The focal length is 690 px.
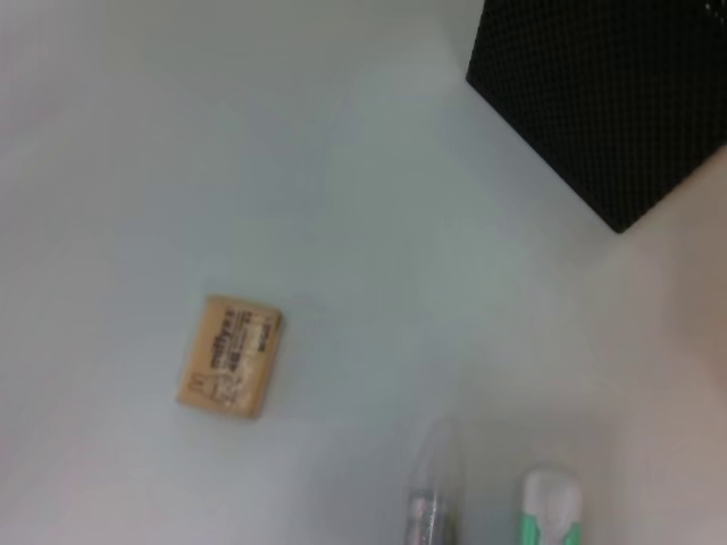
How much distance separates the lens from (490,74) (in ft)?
0.68

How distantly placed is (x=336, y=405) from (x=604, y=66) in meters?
0.11

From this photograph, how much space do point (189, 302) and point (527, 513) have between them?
112 mm

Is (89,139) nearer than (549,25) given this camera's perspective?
No

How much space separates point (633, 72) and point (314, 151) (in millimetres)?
97

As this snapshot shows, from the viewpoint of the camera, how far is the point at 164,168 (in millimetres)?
215

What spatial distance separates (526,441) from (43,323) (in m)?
0.14

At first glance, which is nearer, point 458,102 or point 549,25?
point 549,25

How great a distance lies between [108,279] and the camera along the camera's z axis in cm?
20.6

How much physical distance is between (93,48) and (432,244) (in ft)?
0.42

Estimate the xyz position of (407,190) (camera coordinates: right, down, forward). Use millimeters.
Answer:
(11, -26, 213)

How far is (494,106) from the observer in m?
0.22

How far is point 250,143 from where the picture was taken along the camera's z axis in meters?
0.22

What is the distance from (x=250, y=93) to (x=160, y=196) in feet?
0.14

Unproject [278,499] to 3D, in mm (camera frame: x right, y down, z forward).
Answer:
(-26, 62, 191)

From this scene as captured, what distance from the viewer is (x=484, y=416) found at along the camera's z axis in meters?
0.20

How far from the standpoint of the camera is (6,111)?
22.0 cm

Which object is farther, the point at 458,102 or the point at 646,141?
the point at 458,102

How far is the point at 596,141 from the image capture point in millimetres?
186

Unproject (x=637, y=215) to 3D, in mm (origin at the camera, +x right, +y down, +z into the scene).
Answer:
(75, -17, 195)

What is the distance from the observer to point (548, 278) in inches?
8.10
